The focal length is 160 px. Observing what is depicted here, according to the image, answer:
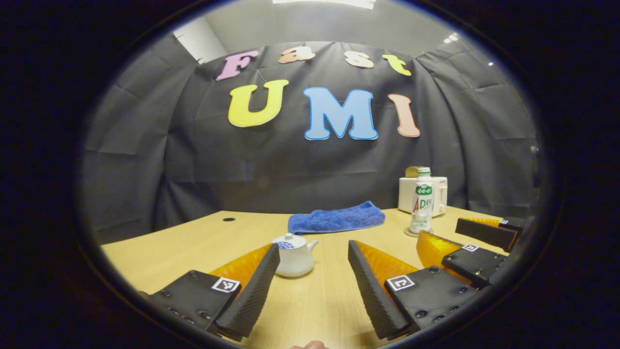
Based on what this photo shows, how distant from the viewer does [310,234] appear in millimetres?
458

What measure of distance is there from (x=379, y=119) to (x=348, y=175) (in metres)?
0.364

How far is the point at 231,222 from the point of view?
22.13 inches

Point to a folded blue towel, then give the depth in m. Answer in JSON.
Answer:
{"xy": [336, 218], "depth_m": 0.513}

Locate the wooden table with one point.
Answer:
(319, 300)

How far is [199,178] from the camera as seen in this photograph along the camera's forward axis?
26.99 inches

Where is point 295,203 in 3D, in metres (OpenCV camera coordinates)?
(-0.081, 0.139, 0.717)

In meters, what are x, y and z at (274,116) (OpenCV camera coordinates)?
(-0.181, -0.326, 0.677)

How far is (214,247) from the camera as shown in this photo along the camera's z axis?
12.52 inches

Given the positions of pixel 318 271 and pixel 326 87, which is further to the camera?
pixel 326 87

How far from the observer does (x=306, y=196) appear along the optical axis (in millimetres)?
713

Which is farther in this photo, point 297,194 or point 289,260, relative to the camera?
point 297,194

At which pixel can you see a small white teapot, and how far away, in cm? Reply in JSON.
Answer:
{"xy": [294, 255], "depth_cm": 23.0}

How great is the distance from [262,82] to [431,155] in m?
1.063

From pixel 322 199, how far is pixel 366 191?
0.213 meters

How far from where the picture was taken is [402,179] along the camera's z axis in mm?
620

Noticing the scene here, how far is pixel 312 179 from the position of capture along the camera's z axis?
706 millimetres

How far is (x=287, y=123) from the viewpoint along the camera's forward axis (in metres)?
0.682

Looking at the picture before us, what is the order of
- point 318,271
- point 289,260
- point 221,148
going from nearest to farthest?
point 289,260 → point 318,271 → point 221,148

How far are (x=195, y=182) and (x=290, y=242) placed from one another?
0.755m

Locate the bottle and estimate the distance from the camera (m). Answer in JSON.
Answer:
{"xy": [422, 200], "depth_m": 0.338}
